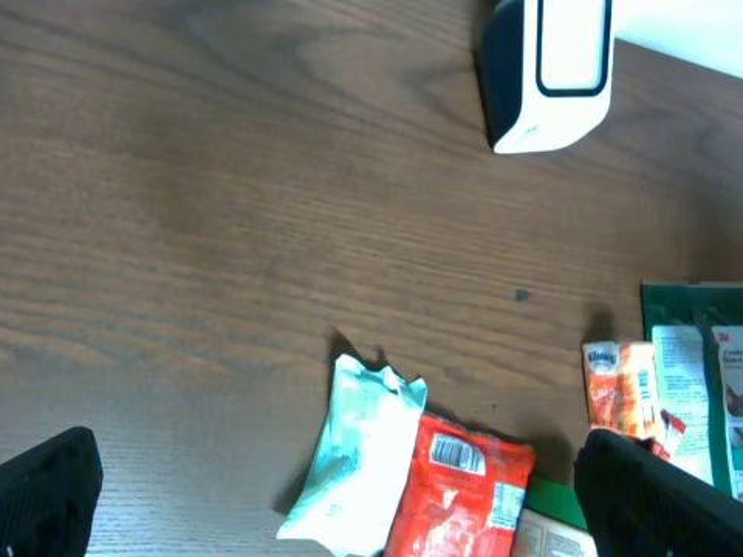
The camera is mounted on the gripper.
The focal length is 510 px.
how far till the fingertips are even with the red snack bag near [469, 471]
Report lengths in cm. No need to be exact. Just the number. 19
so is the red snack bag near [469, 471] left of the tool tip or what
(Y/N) N
